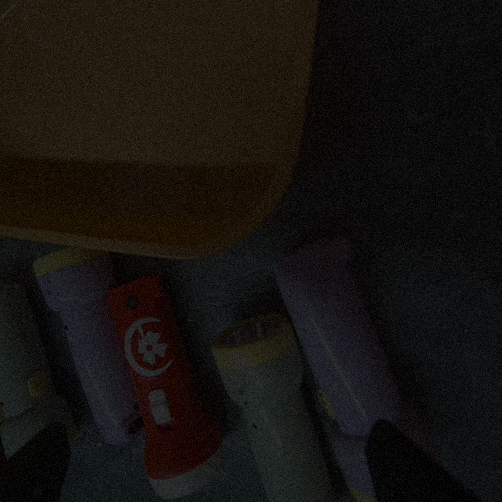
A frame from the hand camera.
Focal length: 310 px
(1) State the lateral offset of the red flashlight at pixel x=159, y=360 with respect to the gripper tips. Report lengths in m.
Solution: Left 0.033 meters
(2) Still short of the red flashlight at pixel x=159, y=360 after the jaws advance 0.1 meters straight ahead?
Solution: No
